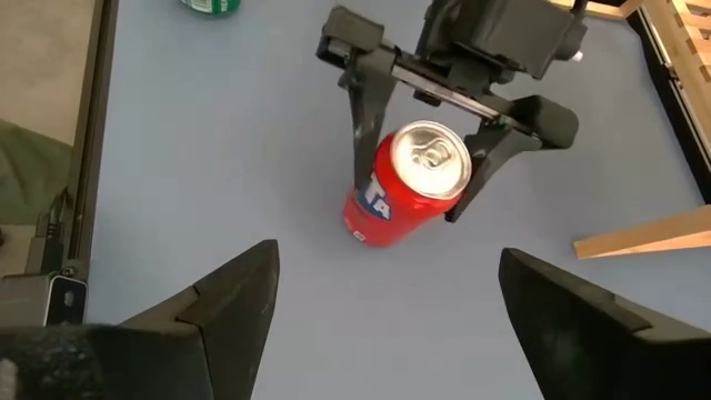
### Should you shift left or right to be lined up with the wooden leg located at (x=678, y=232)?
right

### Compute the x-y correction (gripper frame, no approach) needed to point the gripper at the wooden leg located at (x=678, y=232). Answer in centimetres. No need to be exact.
right by 26 centimetres, down by 8 centimetres

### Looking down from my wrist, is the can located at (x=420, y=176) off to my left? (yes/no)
no

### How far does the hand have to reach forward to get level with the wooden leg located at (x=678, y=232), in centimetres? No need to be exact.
about 18 centimetres

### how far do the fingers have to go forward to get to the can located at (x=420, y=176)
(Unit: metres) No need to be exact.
about 0.13 metres

